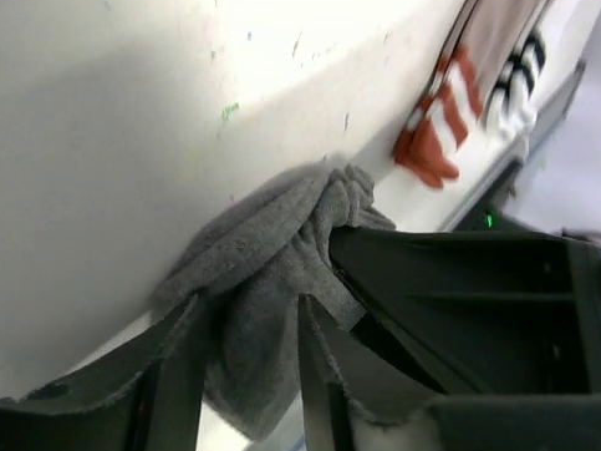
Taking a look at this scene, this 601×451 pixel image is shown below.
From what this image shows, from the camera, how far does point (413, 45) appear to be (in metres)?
0.208

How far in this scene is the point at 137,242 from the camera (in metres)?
0.128

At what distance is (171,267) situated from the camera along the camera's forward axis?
0.477 ft

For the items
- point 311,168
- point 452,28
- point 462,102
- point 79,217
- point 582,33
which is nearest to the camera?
point 79,217

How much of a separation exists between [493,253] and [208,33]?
11.5 centimetres

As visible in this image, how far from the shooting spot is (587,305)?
14.2cm

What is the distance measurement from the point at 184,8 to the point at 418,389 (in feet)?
0.299

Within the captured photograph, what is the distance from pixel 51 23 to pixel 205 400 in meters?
0.122

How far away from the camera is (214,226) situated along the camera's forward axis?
0.501 ft

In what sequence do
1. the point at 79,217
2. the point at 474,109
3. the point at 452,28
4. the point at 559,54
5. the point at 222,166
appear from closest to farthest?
the point at 79,217, the point at 222,166, the point at 452,28, the point at 474,109, the point at 559,54

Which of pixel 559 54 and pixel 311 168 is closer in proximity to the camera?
pixel 311 168

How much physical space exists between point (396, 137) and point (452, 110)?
0.039m

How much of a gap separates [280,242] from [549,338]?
8.7 centimetres

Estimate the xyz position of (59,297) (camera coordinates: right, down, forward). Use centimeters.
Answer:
(-5.9, 1.7, 11.5)

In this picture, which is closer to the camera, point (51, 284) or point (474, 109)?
point (51, 284)

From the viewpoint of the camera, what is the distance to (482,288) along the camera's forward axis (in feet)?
0.525

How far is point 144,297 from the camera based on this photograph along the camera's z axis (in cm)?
14.2

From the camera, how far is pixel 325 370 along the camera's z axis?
0.289ft

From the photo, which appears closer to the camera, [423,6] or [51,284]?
[51,284]

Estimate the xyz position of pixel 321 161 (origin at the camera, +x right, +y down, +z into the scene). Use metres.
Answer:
(0.008, -0.025, 0.191)

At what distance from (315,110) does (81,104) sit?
90 millimetres

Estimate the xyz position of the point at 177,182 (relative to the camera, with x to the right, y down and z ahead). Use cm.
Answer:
(-3.3, -1.2, 13.0)

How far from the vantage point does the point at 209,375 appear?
6.11 inches
